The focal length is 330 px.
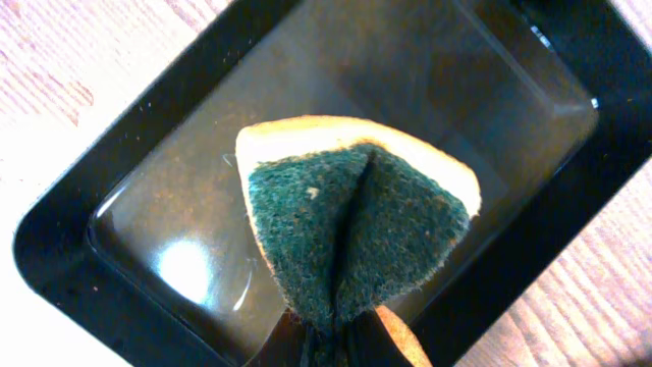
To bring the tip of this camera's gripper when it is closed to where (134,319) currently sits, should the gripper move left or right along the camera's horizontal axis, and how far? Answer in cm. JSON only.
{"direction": "left", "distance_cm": 9.3}

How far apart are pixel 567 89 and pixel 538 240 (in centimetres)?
9.3

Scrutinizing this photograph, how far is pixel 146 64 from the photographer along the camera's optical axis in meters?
0.171

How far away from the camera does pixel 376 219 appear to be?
69 mm

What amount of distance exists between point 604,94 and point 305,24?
0.173 m

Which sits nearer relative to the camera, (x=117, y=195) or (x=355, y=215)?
(x=355, y=215)

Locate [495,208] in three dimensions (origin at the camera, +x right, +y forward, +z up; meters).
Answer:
(0.098, 0.193, -0.014)

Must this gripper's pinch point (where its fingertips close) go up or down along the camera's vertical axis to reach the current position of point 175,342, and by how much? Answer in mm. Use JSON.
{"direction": "down", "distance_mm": 47}

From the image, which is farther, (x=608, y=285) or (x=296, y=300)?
(x=608, y=285)

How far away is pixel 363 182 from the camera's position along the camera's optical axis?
7.1 cm

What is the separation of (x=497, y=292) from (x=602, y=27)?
0.460ft

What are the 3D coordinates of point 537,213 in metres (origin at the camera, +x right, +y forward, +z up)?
(0.117, 0.184, -0.016)

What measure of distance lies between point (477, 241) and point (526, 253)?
0.027 meters

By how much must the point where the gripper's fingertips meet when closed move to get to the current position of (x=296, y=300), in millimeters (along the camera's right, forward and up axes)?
(-6, -26, 9)

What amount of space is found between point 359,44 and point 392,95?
3.3 cm

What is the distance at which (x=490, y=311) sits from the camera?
0.162m

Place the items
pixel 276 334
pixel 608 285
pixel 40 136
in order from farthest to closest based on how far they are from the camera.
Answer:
pixel 608 285 > pixel 40 136 > pixel 276 334

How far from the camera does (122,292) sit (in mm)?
166

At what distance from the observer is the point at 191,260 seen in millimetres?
178

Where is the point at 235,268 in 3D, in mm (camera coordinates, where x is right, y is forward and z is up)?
(-51, 181, -46)

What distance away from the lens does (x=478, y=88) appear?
18.8 centimetres

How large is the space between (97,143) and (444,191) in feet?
0.445

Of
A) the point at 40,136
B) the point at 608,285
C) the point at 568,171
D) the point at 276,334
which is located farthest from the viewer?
the point at 608,285

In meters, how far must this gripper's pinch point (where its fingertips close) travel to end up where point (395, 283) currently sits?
0.034

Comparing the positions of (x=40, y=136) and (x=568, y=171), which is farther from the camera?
(x=568, y=171)

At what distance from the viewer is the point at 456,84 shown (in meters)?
0.186

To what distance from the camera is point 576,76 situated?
19.2 centimetres
